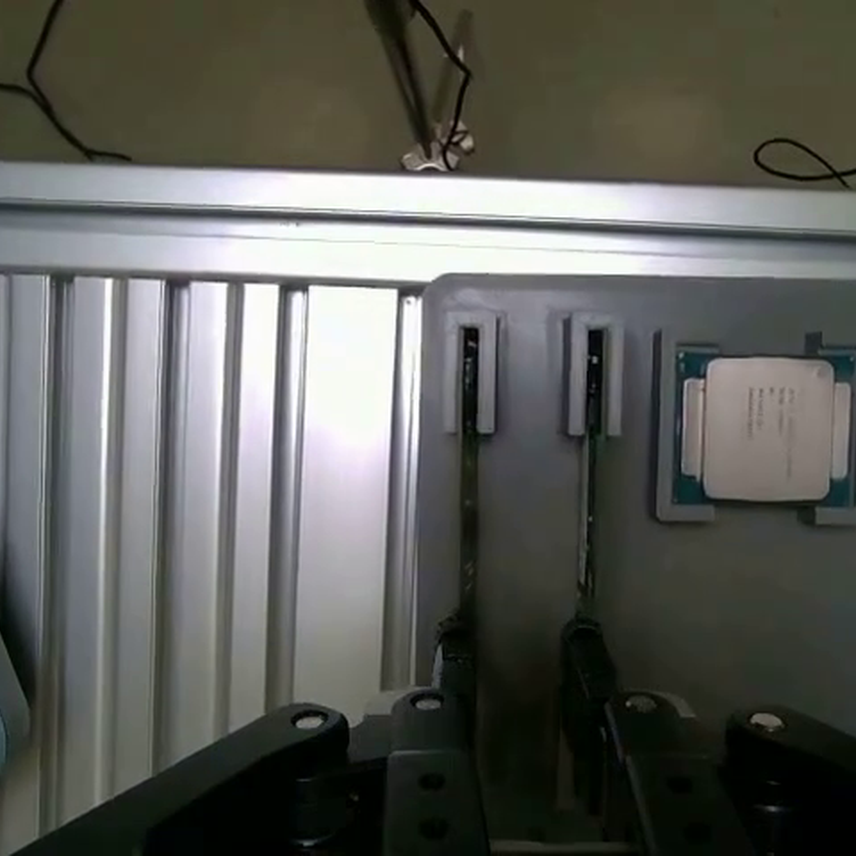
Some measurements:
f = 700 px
Query: A hand sweeping in sideways from the left side of the frame would come level with which one first, the grey slotted bracket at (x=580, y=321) or the square silver processor chip at (x=767, y=409)? Format: JSON
Result: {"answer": "the grey slotted bracket"}
Query: Reading the scene left to right like a line of text, which comes first, the grey slotted bracket or the square silver processor chip at (x=767, y=409)? Format: JSON
Result: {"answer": "the grey slotted bracket"}
